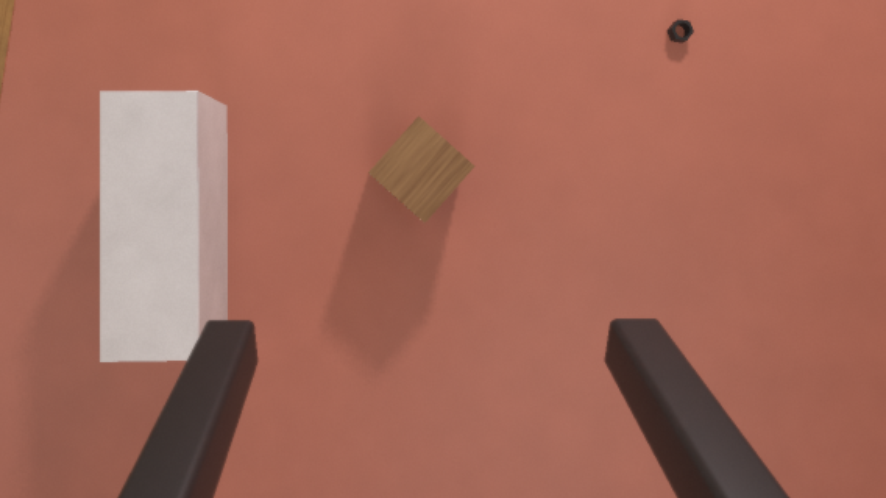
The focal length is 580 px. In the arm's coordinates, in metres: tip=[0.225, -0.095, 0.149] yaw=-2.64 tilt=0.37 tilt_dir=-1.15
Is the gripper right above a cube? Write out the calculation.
Cube: pixel (421, 169)
Spot straight below the gripper: (403, 267)
Error right in the image ≈ 0.006 m
Error up in the image ≈ 0.047 m
Image right, in the arm's axes = (cos(yaw), sin(yaw)) = (cos(-2.64), sin(-2.64)) = (-0.877, -0.481)
Image up, in the arm's axes = (-sin(yaw), cos(yaw)) = (0.481, -0.877)
Move = error right × image right + error up × image up = 0.006 × (-0.877, -0.481) + 0.047 × (0.481, -0.877) = (0.017, -0.044) m
Goal = tip + move = (0.225, -0.095) + (0.017, -0.044) = (0.242, -0.139) m
Distance to move = √(0.017² + (-0.044)²) = 0.047 m
Lined up (within 0.02 m)? 0.047 ≥ 0.02, so no
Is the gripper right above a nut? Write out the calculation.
Nut: pixel (685, 27)
Spot straight below the gripper: (403, 267)
Error right in the image ≈ 0.137 m
Error up in the image ≈ 0.117 m
Image right, in the arm's axes = (cos(yaw), sin(yaw)) = (cos(-2.64), sin(-2.64)) = (-0.877, -0.481)
Image up, in the arm's axes = (-sin(yaw), cos(yaw)) = (0.481, -0.877)
Move = error right × image right + error up × image up = 0.137 × (-0.877, -0.481) + 0.117 × (0.481, -0.877) = (-0.064, -0.169) m
Goal = tip + move = (0.225, -0.095) + (-0.064, -0.169) = (0.161, -0.264) m
Distance to move = √((-0.064)² + (-0.169)²) = 0.181 m
Lined up (within 0.02 m)? 0.181 ≥ 0.02, so no
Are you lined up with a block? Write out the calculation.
Block: pixel (161, 222)
Spot straight below the gripper: (403, 267)
Error right in the image ≈ -0.099 m
Error up in the image ≈ 0.026 m
Image right, in the arm's axes = (cos(yaw), sin(yaw)) = (cos(-2.64), sin(-2.64)) = (-0.877, -0.481)
Image up, in the arm's axes = (-sin(yaw), cos(yaw)) = (0.481, -0.877)
Move = error right × image right + error up × image up = -0.099 × (-0.877, -0.481) + 0.026 × (0.481, -0.877) = (0.099, 0.025) m
Goal = tip + move = (0.225, -0.095) + (0.099, 0.025) = (0.324, -0.070) m
Distance to move = √(0.099² + 0.025²) = 0.102 m
Lined up (within 0.02 m)? 0.102 ≥ 0.02, so no
